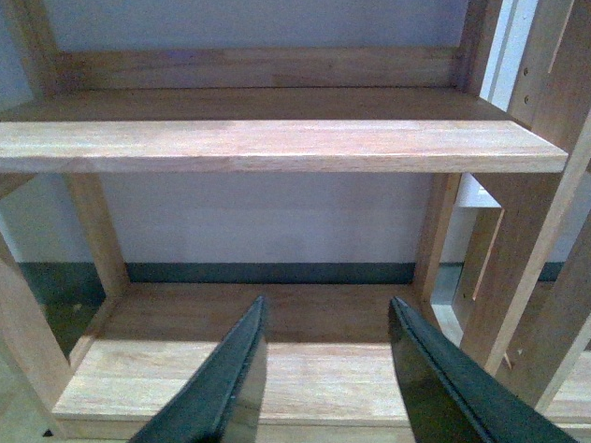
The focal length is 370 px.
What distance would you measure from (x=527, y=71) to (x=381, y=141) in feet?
1.145

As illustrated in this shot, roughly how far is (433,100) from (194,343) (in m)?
0.548

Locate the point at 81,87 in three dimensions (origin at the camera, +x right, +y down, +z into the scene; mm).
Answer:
(-323, -203, 560)

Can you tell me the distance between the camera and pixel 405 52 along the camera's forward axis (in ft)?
1.759

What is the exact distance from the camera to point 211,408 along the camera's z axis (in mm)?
62

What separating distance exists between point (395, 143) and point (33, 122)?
0.402 metres

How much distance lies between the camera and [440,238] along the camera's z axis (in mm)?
659

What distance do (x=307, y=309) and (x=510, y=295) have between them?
392 mm

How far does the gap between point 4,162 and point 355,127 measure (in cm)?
33.6

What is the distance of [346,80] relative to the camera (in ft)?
1.816

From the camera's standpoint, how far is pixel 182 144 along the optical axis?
35.1 cm

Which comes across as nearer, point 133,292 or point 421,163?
point 421,163

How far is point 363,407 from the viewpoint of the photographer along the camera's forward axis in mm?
550

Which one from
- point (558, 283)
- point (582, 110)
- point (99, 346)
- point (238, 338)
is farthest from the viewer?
point (99, 346)

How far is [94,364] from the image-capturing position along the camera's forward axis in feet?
2.036

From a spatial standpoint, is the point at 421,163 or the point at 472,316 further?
the point at 472,316

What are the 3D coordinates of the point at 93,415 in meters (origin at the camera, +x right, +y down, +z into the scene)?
(-0.303, 0.290, 0.547)

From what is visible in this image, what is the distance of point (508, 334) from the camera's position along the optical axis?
427mm

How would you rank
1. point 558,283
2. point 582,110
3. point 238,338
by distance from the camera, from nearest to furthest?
point 238,338 → point 582,110 → point 558,283

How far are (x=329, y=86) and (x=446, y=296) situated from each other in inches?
19.66

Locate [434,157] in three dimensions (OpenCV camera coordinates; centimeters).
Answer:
(12.0, -5.5, 32.2)

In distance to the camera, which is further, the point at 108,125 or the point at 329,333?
the point at 329,333

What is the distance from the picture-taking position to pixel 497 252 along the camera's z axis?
43.3cm
